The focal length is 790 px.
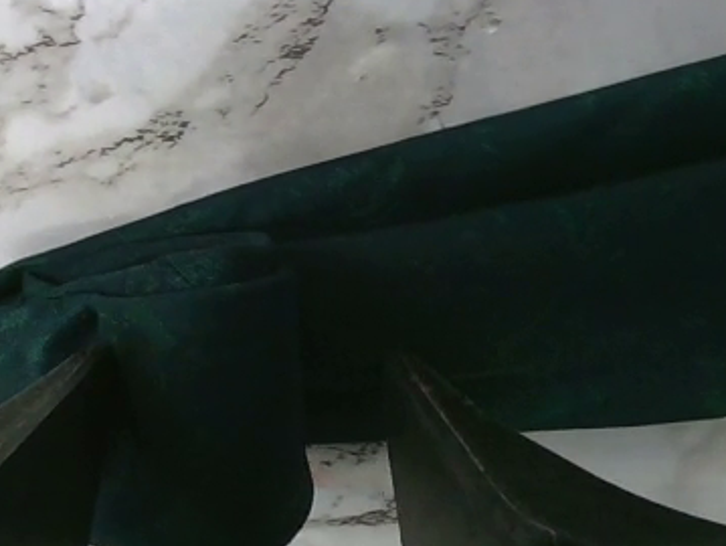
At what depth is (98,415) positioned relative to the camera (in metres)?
0.136

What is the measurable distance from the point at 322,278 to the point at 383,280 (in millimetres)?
11

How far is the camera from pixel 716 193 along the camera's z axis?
0.419 feet

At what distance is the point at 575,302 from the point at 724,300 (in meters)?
0.023

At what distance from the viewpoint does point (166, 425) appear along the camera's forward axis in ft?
0.438

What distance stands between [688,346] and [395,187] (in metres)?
0.056

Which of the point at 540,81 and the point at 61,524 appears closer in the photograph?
the point at 61,524

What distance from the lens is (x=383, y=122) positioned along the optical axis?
5.69 inches

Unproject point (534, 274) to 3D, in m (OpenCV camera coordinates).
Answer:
(0.029, 0.000, 0.138)

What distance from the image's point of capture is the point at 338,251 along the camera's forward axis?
5.71 inches

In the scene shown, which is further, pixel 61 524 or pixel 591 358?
pixel 591 358

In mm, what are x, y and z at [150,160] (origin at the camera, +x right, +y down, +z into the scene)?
(-43, -23, 156)

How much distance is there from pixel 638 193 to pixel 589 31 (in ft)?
0.091

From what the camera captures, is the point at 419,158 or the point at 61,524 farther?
the point at 419,158

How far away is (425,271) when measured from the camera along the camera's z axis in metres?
0.142

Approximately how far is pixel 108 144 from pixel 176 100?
1.8 cm

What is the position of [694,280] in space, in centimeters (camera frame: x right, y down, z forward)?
(5.3, 0.1, 13.3)

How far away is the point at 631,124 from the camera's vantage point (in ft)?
0.431

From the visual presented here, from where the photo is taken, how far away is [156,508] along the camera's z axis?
140 millimetres

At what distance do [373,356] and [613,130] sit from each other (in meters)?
0.058

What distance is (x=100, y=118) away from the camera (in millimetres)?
154
